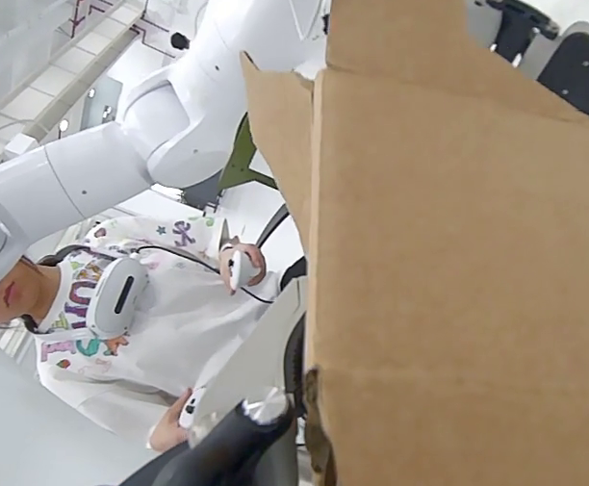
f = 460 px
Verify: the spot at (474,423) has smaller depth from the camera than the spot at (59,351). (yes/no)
Yes.
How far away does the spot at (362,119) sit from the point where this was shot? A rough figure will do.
103 mm.
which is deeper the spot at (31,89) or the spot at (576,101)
The spot at (31,89).
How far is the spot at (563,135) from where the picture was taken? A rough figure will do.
103 mm.
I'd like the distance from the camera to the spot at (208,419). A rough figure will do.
83 mm.
